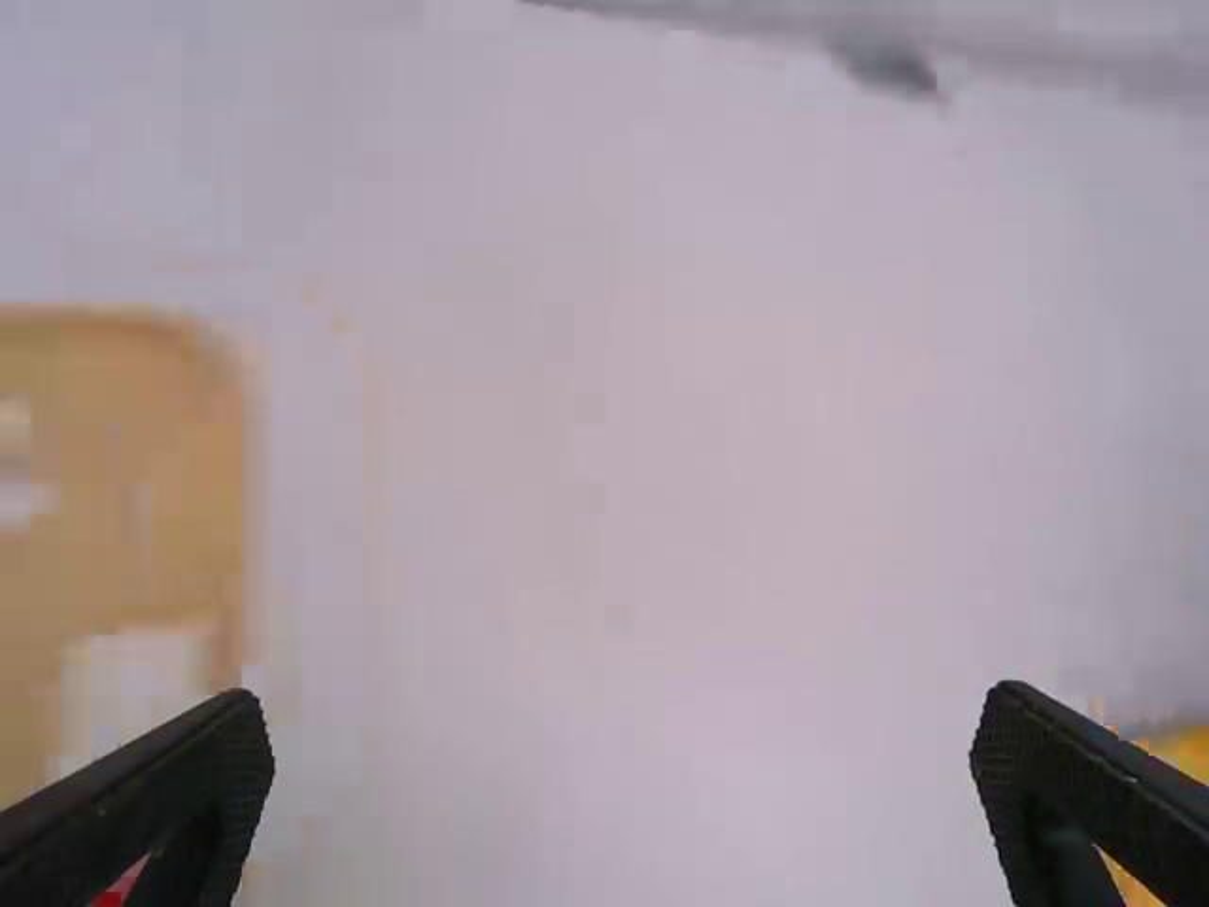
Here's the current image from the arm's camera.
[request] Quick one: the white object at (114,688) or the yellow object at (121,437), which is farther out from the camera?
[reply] yellow object
